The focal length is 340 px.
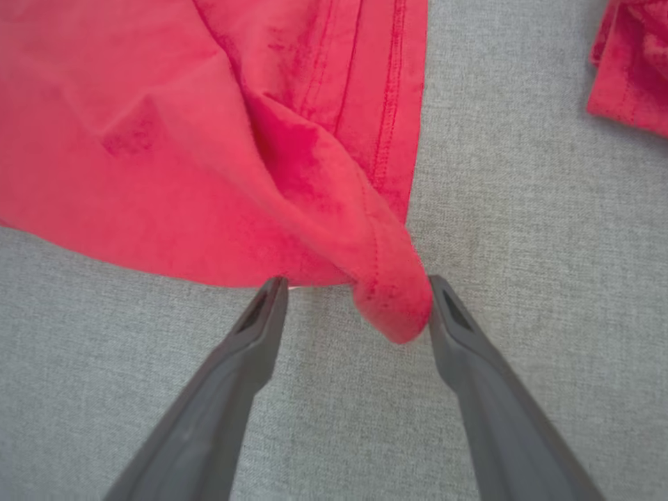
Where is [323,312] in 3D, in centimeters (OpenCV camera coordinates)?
(-0.4, 2.5, 13.7)

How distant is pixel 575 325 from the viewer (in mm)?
115

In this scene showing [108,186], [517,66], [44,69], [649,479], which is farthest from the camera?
[44,69]

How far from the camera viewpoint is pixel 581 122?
0.133m

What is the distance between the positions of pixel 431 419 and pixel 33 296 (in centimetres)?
18.9

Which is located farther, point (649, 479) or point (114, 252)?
point (114, 252)

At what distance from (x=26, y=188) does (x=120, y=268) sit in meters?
0.072

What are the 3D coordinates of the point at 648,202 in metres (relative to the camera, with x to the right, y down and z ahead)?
(0.121, -0.018, 0.119)

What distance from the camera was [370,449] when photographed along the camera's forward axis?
12.3 centimetres

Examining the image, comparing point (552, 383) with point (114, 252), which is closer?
point (552, 383)

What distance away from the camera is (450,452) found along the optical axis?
0.117m

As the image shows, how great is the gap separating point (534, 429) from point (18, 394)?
0.705ft

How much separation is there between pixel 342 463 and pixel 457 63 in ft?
0.579

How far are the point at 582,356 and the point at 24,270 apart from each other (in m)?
0.249

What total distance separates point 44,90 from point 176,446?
213 millimetres

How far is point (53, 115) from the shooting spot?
0.598ft

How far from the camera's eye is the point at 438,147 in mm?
142

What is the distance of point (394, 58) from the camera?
6.20 inches

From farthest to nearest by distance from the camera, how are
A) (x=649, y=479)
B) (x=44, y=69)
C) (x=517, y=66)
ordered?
(x=44, y=69) > (x=517, y=66) > (x=649, y=479)

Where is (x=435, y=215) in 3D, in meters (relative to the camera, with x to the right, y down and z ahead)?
(0.041, -0.014, 0.135)

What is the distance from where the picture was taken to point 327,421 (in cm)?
12.9

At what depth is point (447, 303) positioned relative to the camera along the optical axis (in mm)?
90

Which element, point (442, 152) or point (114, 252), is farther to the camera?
point (114, 252)
